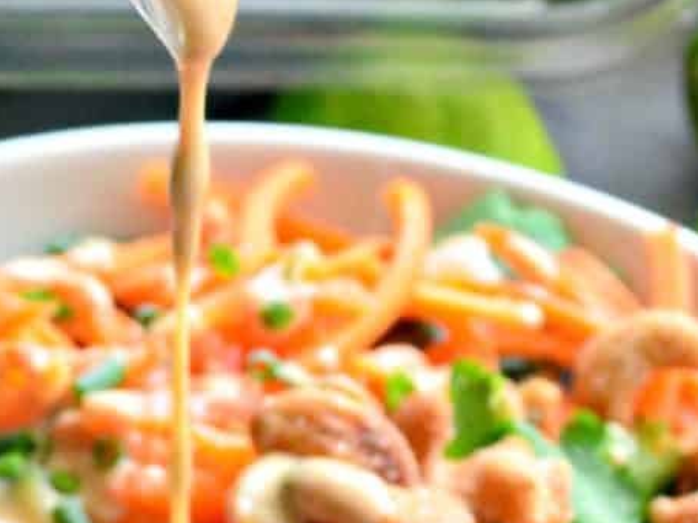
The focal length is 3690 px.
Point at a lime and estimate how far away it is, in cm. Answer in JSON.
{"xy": [428, 103], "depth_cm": 69.9}
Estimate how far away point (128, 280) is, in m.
0.635
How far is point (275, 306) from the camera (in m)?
0.616
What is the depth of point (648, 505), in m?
0.602
